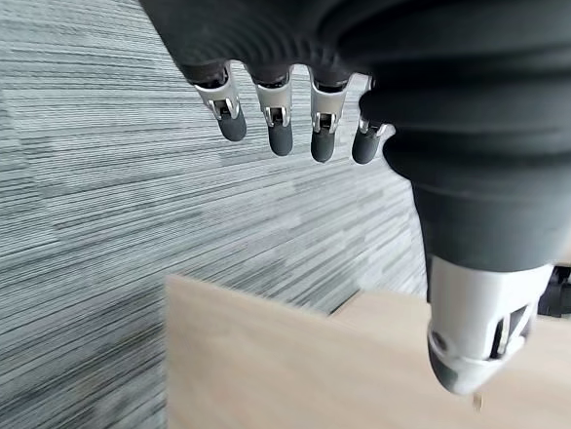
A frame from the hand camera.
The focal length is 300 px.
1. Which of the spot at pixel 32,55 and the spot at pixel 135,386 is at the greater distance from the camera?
spot at pixel 135,386
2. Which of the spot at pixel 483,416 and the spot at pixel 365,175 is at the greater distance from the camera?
spot at pixel 365,175
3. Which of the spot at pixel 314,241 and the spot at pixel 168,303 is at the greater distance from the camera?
spot at pixel 314,241
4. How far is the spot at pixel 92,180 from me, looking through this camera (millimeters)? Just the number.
558
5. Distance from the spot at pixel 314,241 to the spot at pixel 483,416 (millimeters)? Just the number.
762
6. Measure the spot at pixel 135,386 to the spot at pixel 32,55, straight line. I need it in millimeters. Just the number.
601
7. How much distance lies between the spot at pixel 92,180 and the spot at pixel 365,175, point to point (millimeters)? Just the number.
905
